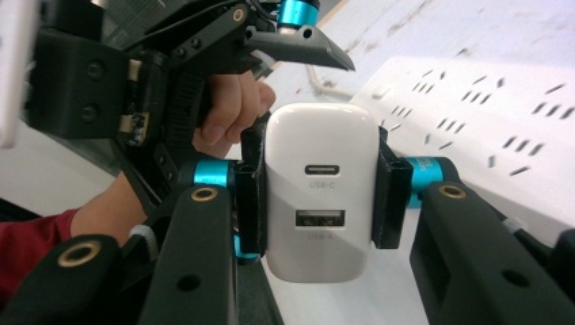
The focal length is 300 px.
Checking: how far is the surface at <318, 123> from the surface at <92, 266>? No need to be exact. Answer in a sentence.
The distance from the surface at <318, 123> to the surface at <92, 266> is 7 cm.
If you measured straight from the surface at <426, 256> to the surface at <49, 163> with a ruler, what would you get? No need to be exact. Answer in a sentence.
The real-world distance between the surface at <426, 256> and the surface at <49, 163> is approximately 243 cm.
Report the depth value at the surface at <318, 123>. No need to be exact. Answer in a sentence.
Measured from the camera, the surface at <318, 123> is 9 cm away.
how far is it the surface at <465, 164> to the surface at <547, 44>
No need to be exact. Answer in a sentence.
As the crow flies, the surface at <465, 164> to the surface at <547, 44> is 14 cm.
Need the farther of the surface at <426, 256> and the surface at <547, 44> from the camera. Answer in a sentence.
Between the surface at <426, 256> and the surface at <547, 44>, the more distant from the lens is the surface at <547, 44>.
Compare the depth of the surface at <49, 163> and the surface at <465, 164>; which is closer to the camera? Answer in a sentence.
Of the surface at <49, 163> and the surface at <465, 164>, the lower depth value goes to the surface at <465, 164>.
